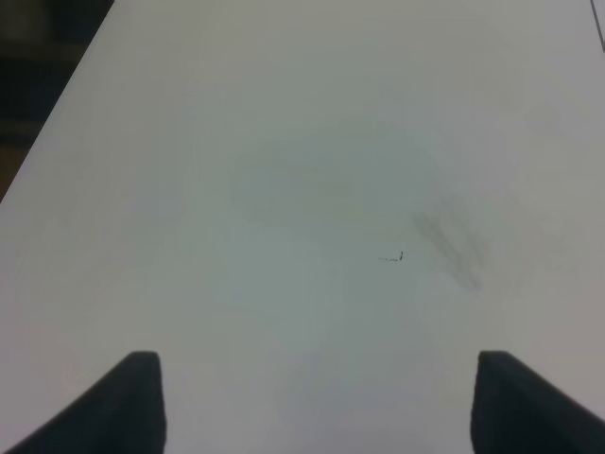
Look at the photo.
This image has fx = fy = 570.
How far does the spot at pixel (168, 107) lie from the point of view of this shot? Approximately 517 mm.
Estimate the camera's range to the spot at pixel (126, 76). Approximately 543 mm.
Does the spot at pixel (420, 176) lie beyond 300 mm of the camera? Yes.
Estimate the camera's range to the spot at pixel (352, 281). Approximately 410 mm.
